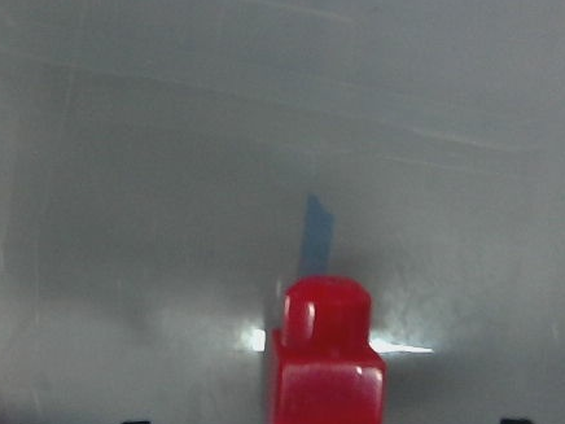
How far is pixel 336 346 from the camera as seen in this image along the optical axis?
0.567 feet

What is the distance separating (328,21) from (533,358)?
13.7 centimetres

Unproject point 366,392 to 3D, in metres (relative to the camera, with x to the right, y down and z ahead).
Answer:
(0.024, 0.051, 0.171)

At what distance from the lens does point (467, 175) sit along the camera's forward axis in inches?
8.00

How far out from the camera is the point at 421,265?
0.674 feet

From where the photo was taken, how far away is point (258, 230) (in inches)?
7.83

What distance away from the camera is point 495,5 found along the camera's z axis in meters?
0.197

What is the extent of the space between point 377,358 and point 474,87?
95 mm

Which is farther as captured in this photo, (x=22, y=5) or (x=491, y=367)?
(x=491, y=367)

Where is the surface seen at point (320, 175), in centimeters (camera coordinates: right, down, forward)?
(1.3, -1.2, 19.9)

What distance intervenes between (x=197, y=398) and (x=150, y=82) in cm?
10.6

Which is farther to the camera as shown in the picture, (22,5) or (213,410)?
(213,410)

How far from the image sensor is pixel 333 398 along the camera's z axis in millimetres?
170

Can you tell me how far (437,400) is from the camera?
211mm

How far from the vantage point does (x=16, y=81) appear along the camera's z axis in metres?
0.187

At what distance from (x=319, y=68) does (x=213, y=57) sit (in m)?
0.034

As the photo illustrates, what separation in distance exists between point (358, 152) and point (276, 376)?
0.253ft

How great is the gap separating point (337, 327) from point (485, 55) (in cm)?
10.3

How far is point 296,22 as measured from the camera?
19.2cm

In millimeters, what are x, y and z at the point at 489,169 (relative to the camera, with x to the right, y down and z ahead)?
(70, -15, 204)
